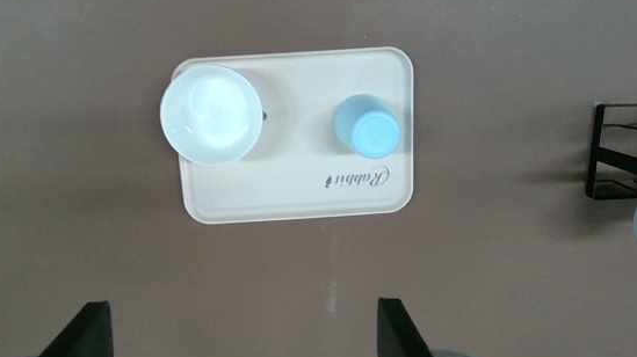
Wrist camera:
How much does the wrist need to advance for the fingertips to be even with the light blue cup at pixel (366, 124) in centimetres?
34.3cm
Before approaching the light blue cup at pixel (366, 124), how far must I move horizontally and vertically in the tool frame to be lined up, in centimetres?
11.1cm to the right and 4.8cm up
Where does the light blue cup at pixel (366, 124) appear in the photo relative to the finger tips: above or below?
above
